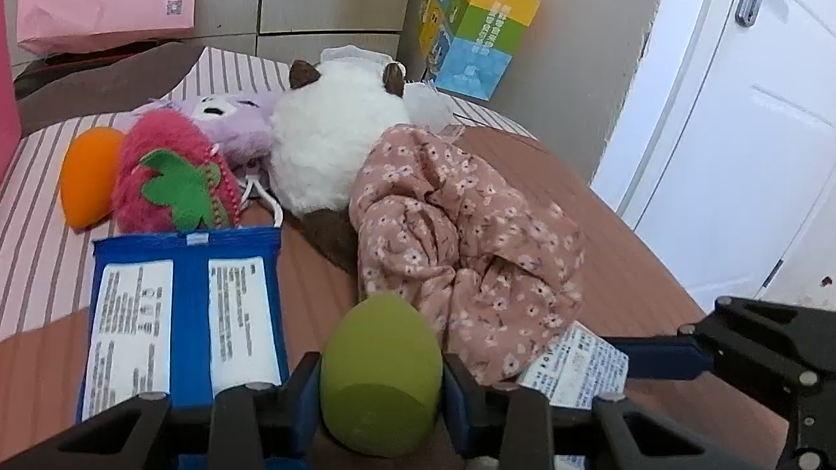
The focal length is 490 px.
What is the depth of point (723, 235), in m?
0.844
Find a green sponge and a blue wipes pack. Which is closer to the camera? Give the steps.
Green sponge: at (382, 371), depth ≈ 13.1 cm
Blue wipes pack: at (186, 306), depth ≈ 16.8 cm
Compare the depths: 13.1 < 16.8
Closer: green sponge
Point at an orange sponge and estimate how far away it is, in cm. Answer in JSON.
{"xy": [91, 181], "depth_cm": 19.8}
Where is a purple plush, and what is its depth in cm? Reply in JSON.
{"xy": [235, 122], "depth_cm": 22.9}
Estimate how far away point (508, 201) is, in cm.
18.5
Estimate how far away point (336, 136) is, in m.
0.211
